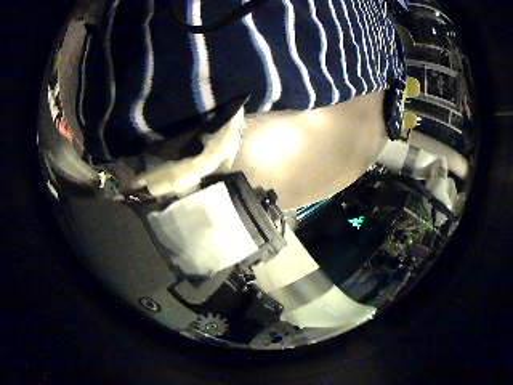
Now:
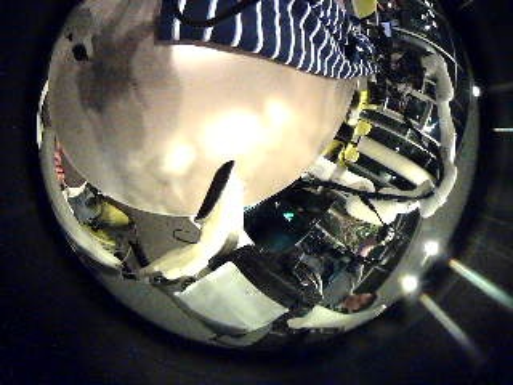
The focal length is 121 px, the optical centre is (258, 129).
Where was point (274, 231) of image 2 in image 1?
[339, 245]
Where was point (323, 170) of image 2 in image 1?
[394, 155]
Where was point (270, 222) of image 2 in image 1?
[332, 232]
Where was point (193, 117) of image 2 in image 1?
out of view
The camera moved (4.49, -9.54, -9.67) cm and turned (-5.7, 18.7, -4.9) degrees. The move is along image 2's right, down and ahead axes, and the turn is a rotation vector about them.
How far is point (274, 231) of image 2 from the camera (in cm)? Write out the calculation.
Match in image 1: (339, 245)
Lens distortion: too large to triangulate
Depth: about 35.8 cm
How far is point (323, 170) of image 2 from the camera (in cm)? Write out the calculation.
Match in image 1: (394, 155)
Lens distortion: too large to triangulate
Depth: about 46.5 cm
